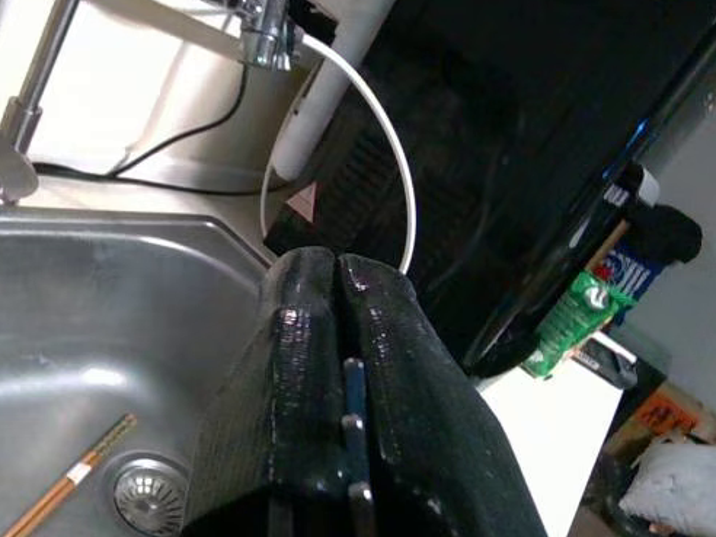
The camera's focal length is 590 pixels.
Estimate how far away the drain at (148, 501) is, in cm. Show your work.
True size ≈ 7.7 cm
Edge pixels: (144, 533), (154, 458)
Size in the image = √((154 - 144)² + (533 - 458)²) = 76 px
Distance = focal length · true size / size in the image = 590 · 7.7 / 76 = 59.8 cm
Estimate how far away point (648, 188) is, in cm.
54.6
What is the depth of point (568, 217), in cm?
53.8
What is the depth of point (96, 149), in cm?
65.0
